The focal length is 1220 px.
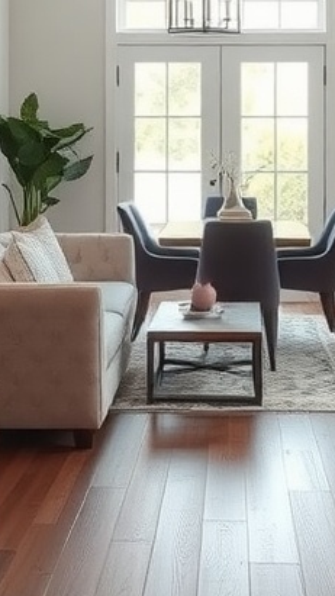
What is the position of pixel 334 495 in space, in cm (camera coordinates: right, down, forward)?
(59, 69, 445)

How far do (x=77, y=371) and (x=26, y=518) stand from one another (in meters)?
0.90

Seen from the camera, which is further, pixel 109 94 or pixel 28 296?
pixel 109 94

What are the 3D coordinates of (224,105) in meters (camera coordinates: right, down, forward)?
(0.42, -1.44, 9.03)

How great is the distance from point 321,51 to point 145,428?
445cm

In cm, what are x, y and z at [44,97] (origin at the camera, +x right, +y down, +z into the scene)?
(-92, -150, 902)

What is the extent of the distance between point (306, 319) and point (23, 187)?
214cm

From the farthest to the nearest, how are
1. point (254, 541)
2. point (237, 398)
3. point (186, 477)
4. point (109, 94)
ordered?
point (109, 94), point (237, 398), point (186, 477), point (254, 541)

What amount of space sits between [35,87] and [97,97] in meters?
0.47

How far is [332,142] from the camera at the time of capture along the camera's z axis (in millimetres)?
9043

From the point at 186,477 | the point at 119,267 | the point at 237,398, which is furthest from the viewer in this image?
the point at 119,267

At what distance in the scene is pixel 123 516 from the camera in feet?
13.9

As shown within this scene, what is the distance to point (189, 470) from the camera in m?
4.79

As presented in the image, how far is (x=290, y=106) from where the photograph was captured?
9040mm

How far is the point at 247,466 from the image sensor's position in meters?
4.84

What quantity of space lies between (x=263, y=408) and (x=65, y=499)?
1573 mm

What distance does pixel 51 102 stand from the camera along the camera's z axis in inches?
355

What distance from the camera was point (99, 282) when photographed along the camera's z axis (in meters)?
7.10

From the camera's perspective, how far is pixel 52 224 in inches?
361

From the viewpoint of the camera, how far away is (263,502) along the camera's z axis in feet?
14.4

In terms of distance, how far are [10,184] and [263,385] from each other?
341 centimetres

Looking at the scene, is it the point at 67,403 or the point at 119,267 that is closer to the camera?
the point at 67,403

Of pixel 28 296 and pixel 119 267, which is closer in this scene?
pixel 28 296
